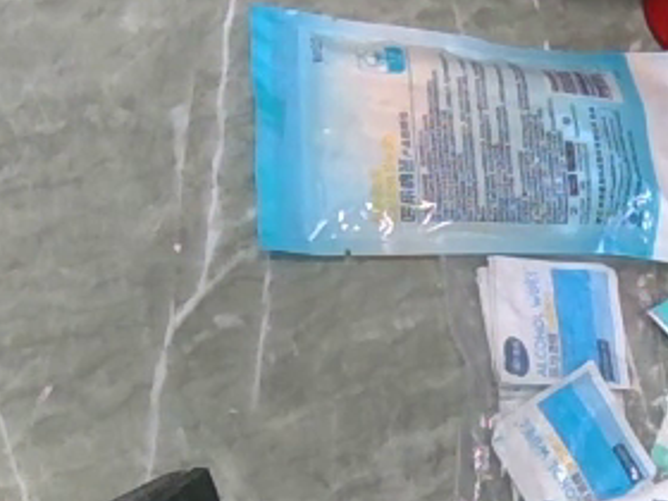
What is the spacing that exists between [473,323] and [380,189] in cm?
5.7

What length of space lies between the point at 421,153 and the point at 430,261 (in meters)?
0.038

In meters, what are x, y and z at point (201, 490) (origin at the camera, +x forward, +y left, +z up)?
(0.147, 0.018, -0.034)

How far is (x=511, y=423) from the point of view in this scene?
35.0 cm

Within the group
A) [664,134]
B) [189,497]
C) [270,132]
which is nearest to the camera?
[189,497]

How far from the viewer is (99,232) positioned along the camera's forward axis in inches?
14.02

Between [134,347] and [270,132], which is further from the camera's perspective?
[270,132]

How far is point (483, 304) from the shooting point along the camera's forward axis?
0.371 m

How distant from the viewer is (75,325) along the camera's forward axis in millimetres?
344

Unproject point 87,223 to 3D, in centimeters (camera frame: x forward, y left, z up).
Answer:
(35.7, 7.7, 0.8)

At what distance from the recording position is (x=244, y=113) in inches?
15.02

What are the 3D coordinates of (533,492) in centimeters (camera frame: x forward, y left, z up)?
(34.4, -6.8, -8.3)

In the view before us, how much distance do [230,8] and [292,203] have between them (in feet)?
0.260

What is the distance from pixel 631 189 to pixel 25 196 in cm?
20.9

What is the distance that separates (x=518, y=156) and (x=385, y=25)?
0.074 m

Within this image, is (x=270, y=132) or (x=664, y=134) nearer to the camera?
(x=270, y=132)

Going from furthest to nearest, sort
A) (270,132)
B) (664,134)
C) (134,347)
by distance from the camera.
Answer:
(664,134)
(270,132)
(134,347)

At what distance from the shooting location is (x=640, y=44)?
0.431 m

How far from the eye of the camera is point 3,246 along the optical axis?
0.348 meters

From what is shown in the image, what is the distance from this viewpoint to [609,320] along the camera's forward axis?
1.224 ft

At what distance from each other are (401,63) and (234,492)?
0.545ft

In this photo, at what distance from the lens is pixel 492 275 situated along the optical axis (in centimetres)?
37.2
